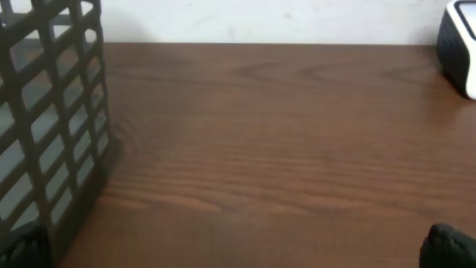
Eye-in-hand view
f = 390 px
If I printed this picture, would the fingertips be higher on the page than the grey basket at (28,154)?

No.

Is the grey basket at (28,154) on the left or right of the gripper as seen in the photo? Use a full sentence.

To grasp the grey basket at (28,154), the jaws have to slide left.

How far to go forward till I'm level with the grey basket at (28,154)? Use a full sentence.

The along-axis distance from the fingertips to the grey basket at (28,154) works out to 0.115 meters.

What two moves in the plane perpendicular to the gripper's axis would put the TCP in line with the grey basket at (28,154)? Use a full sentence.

Aligning the claw with the grey basket at (28,154) in gripper coordinates takes 0.117 meters to the left and 0.049 meters down.

